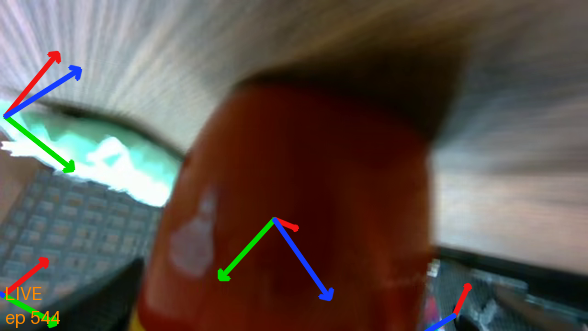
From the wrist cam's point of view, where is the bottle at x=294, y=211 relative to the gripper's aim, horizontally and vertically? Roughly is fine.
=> right by 0cm, then up by 4cm
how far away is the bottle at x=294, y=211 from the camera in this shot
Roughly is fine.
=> 6cm
